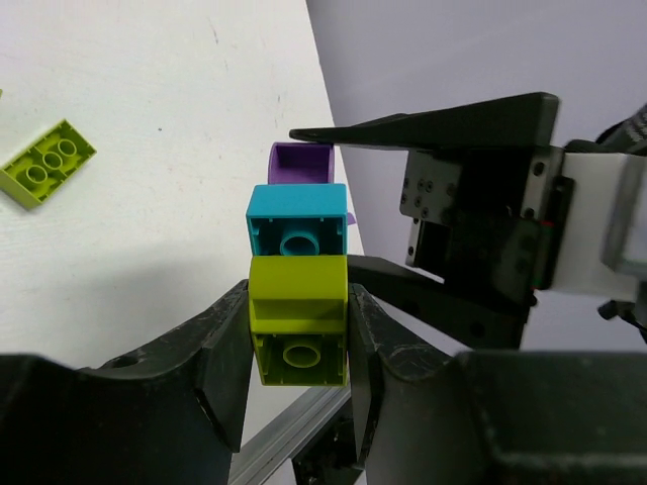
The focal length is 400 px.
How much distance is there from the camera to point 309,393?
529 millimetres

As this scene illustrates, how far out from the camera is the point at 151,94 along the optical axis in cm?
39.5

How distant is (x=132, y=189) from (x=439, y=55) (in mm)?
571

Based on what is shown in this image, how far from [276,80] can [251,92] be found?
7.6 centimetres

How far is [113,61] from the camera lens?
36.4 centimetres

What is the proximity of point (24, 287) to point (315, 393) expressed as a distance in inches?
14.90

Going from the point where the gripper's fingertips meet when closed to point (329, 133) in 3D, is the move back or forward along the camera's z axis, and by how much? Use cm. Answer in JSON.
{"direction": "forward", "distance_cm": 5.4}

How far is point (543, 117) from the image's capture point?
0.503ft

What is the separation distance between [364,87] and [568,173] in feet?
2.123

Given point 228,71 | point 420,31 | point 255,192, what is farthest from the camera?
point 420,31

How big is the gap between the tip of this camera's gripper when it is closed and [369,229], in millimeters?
649

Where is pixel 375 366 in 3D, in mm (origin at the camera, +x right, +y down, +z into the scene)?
(11, 23, 75)

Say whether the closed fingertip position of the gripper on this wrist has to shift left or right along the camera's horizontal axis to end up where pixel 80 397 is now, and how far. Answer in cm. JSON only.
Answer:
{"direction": "left", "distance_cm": 2.0}

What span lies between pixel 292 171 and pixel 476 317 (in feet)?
0.371

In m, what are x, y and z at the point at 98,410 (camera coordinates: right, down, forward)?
(-0.026, 0.019, 0.046)

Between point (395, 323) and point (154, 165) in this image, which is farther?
point (154, 165)

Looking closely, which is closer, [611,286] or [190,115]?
[611,286]

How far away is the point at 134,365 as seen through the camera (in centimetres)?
7.0

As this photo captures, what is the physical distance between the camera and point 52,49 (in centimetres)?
31.9

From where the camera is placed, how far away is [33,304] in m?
0.278

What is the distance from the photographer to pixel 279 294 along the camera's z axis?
127mm

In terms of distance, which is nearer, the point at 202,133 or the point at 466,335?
the point at 466,335

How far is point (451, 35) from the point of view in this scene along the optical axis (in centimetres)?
66.8

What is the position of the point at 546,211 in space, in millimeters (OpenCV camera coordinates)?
(100, -15, 171)

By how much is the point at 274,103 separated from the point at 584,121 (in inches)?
18.53

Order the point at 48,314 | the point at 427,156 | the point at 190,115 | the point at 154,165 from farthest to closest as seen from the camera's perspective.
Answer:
the point at 190,115, the point at 154,165, the point at 48,314, the point at 427,156

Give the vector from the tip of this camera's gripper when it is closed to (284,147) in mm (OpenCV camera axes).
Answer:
(-11, -68, 54)
